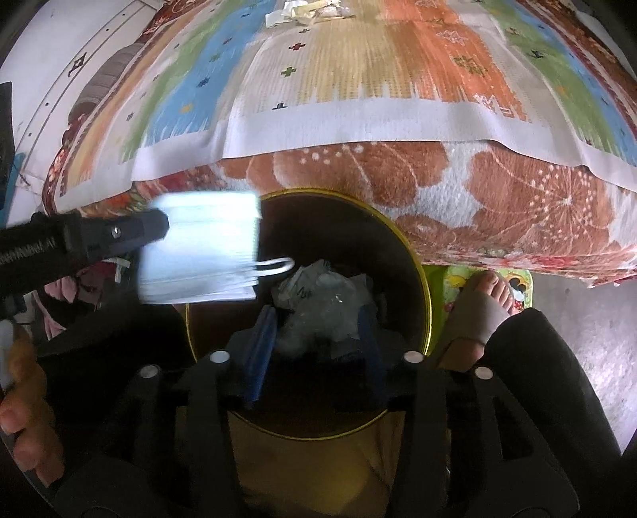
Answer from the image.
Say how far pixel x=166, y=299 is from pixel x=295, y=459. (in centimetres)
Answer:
About 25cm
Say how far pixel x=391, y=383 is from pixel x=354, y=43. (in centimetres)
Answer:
About 31cm
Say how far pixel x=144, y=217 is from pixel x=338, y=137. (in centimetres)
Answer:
About 15cm
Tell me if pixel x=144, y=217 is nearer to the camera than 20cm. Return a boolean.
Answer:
True
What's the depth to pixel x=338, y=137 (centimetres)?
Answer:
About 18cm
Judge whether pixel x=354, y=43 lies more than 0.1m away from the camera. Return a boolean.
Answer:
True
